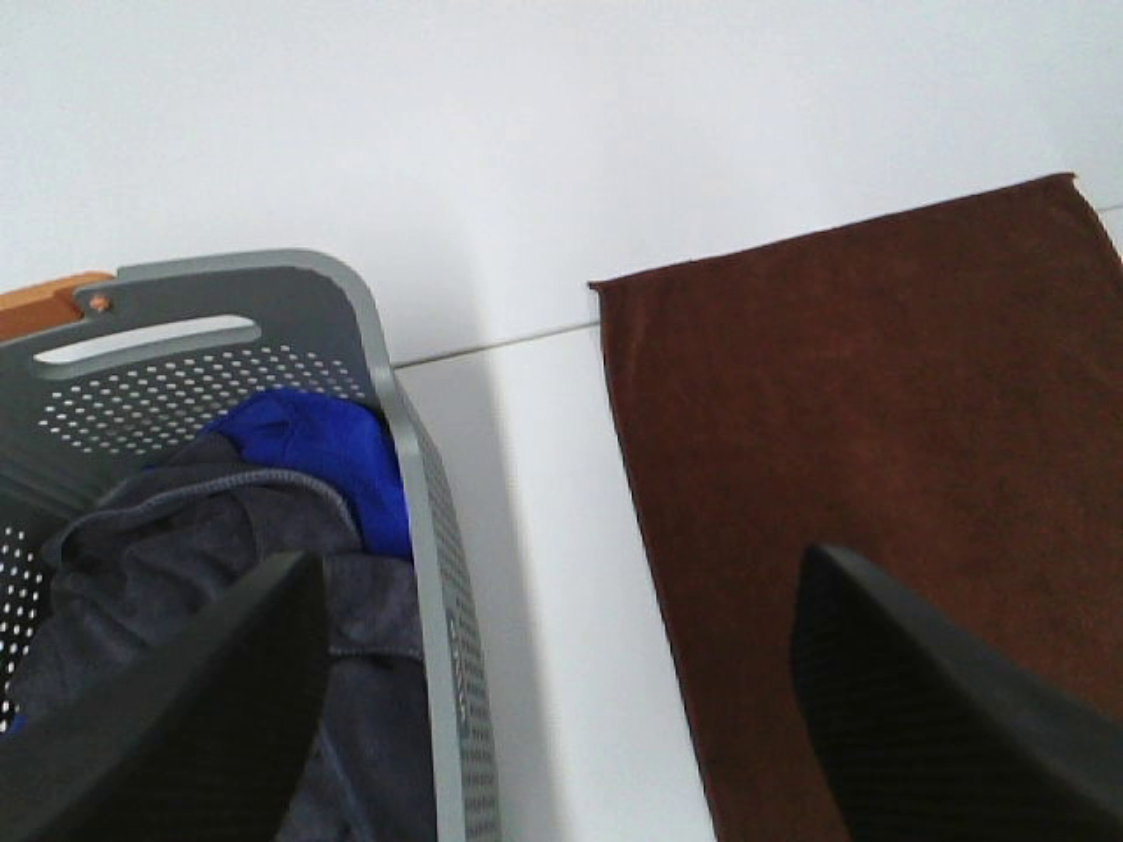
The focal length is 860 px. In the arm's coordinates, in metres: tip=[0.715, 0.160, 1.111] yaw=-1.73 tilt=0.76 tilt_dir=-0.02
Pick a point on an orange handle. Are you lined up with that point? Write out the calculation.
Orange handle: pixel (37, 307)
Going straight down, the gripper lands at: (630, 706)
Error right in the picture ~ -0.260 m
Error up in the picture ~ 0.163 m
Picture right, in the arm's axes = (cos(yaw), sin(yaw)) = (cos(-1.73), sin(-1.73)) = (-0.159, -0.987)
Picture up, in the arm's axes = (-sin(yaw), cos(yaw)) = (0.987, -0.159)
Move = error right * picture right + error up * picture up = -0.260 * (-0.159, -0.987) + 0.163 * (0.987, -0.159) = (0.202, 0.231) m
New position = tip + move = (0.715, 0.160) + (0.202, 0.231) = (0.917, 0.391) m
Length of the move = sqrt(0.202**2 + 0.231**2) = 0.307 m
Lined up (within 0.02 m)? 0.307 >= 0.02, so no
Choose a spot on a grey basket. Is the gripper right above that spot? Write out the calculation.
Grey basket: pixel (83, 421)
Going straight down, the gripper lands at: (630, 706)
Error right in the picture ~ -0.293 m
Error up in the picture ~ 0.141 m
Picture right, in the arm's axes = (cos(yaw), sin(yaw)) = (cos(-1.73), sin(-1.73)) = (-0.159, -0.987)
Picture up, in the arm's axes = (-sin(yaw), cos(yaw)) = (0.987, -0.159)
Move = error right * picture right + error up * picture up = -0.293 * (-0.159, -0.987) + 0.141 * (0.987, -0.159) = (0.186, 0.267) m
New position = tip + move = (0.715, 0.160) + (0.186, 0.267) = (0.901, 0.427) m
Length of the move = sqrt(0.186**2 + 0.267**2) = 0.325 m
Lined up (within 0.02 m)? 0.325 >= 0.02, so no
